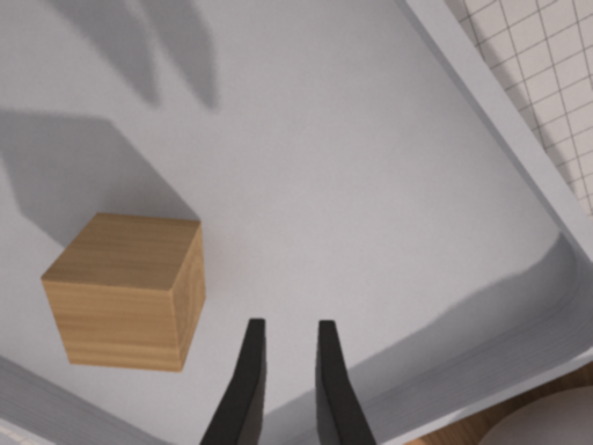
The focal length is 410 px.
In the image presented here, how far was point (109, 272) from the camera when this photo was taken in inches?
5.30

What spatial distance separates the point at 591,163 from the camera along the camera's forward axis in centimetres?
15.3

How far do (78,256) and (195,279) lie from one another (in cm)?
4.3

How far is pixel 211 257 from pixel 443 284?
0.337 feet

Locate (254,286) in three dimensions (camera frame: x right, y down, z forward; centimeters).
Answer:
(-1.9, 2.9, 18.4)

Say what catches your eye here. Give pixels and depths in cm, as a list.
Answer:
- block (129, 292): 13.1 cm
- tray (288, 211): 16.2 cm

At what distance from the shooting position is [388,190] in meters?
0.156

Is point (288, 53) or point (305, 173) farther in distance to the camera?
point (305, 173)

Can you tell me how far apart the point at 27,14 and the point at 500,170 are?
0.168m

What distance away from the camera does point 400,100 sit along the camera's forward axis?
5.40 inches

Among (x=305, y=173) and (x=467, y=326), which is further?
(x=467, y=326)

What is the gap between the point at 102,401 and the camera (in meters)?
0.235

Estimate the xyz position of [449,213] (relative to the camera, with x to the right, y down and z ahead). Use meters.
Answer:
(0.061, -0.003, 0.160)

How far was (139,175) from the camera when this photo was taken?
15.6cm

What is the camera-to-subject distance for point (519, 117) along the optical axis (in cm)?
11.3

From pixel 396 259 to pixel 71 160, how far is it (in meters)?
0.135

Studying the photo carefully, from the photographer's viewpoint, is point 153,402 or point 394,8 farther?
point 153,402

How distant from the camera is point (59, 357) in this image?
0.707ft
